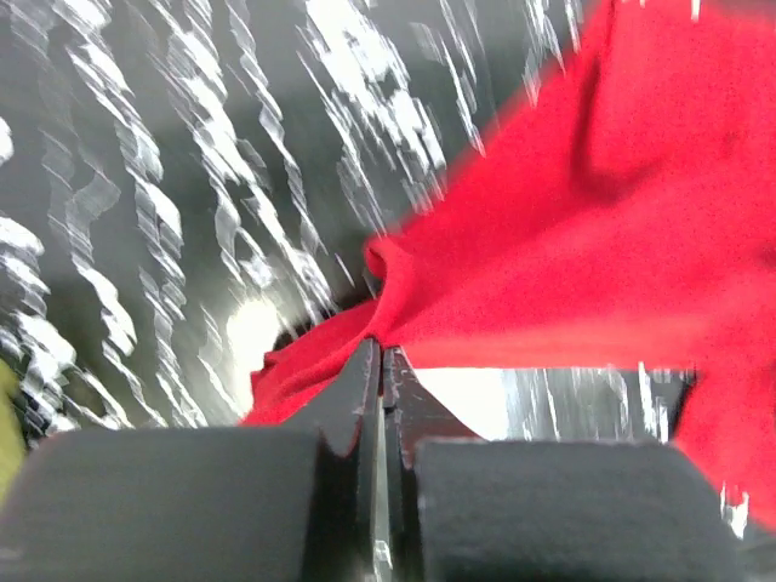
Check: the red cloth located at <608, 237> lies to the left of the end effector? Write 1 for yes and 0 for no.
0
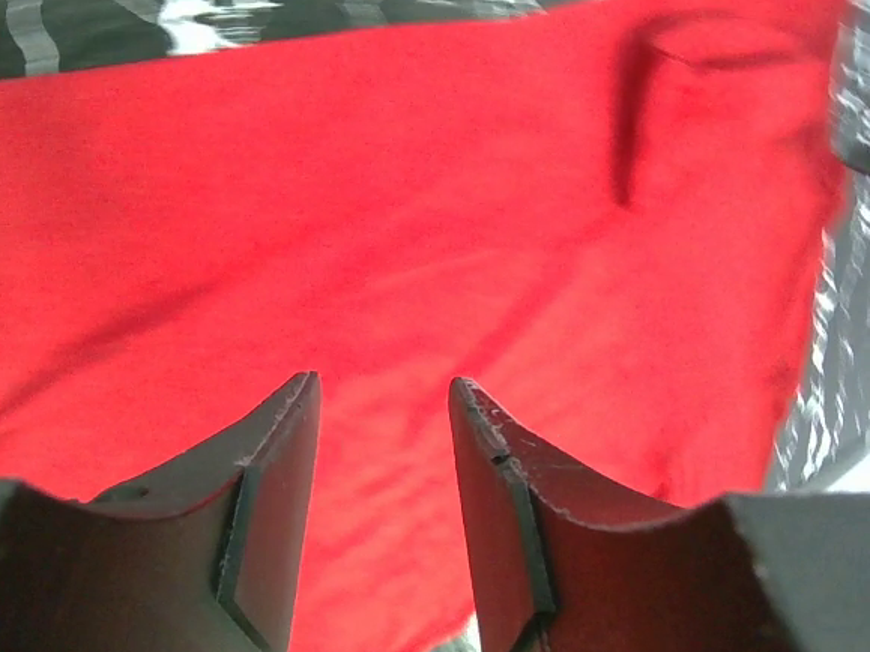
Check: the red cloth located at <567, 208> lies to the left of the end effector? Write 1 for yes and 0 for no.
0
